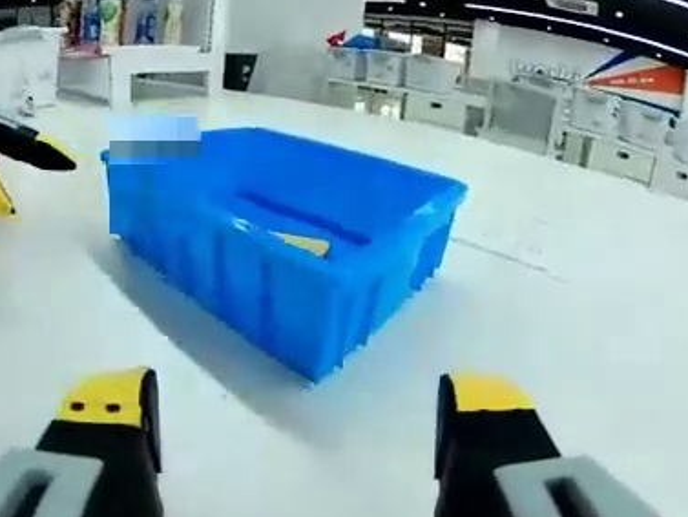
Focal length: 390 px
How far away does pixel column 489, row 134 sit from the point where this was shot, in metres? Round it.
The distance between the lens and pixel column 489, row 134 is 2.09 m.
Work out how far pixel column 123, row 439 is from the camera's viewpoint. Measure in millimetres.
The z-distance from the camera to pixel column 123, row 439 is 69 mm.
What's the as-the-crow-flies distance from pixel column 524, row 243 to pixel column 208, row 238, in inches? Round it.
Going straight from pixel column 524, row 243 to pixel column 208, row 238 covers 12 in.
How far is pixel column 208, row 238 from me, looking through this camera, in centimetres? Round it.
The depth of pixel column 208, row 238 is 19 cm.
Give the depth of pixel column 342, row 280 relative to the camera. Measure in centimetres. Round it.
The estimated depth of pixel column 342, row 280 from the camera is 15 cm.
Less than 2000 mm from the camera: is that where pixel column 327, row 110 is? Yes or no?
yes
